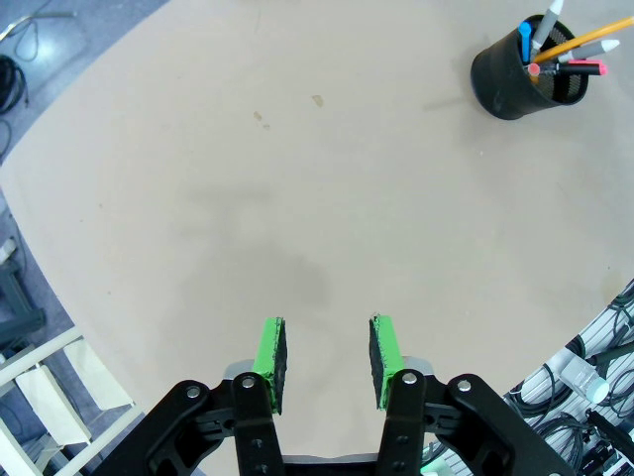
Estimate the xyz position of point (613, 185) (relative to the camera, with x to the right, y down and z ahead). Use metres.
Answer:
(0.376, -0.072, 0.339)

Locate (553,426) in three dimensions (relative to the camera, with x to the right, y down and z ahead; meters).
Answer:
(0.467, 0.362, 0.532)

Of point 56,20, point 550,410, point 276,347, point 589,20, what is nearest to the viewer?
point 276,347

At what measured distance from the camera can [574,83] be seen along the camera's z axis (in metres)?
0.242

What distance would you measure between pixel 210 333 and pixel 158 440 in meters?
0.282

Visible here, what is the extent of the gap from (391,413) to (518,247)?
32.6 centimetres

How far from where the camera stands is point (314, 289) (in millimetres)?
351

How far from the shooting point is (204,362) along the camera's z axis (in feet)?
1.188

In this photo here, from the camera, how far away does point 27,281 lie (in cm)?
117.5

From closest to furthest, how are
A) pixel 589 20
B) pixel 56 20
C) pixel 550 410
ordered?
pixel 589 20, pixel 550 410, pixel 56 20

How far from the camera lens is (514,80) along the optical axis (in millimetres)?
250

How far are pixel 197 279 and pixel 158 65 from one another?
222 millimetres

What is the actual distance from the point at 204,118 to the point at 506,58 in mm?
280

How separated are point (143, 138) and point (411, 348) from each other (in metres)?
0.353

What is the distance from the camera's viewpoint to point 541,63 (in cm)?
22.7

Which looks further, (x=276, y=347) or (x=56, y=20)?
(x=56, y=20)

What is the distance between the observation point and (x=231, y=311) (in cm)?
35.3

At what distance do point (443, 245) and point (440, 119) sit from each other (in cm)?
12.6

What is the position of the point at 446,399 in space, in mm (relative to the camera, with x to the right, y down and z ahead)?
(41, 49, 101)

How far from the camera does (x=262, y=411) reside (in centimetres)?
9.5

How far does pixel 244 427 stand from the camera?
0.089 meters

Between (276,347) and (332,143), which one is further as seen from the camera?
(332,143)

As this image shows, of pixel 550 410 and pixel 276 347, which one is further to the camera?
pixel 550 410
